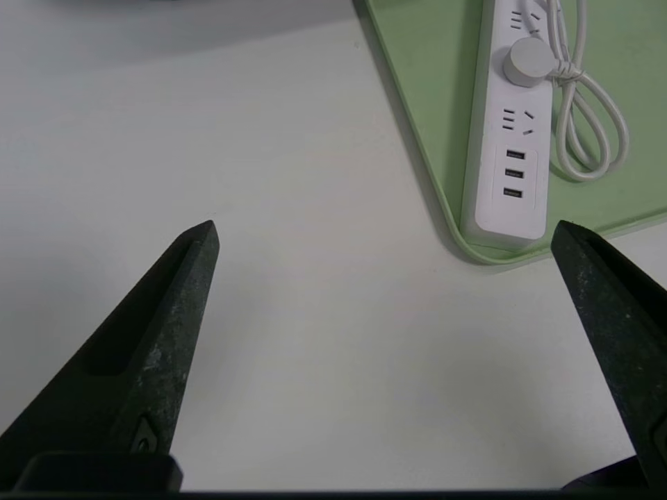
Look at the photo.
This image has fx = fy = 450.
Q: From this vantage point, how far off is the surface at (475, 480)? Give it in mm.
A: 280
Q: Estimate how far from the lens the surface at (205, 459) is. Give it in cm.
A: 27.4
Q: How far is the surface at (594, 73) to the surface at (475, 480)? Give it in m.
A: 0.322
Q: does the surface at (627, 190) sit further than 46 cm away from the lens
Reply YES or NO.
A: NO
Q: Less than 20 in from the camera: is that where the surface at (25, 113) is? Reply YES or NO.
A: YES
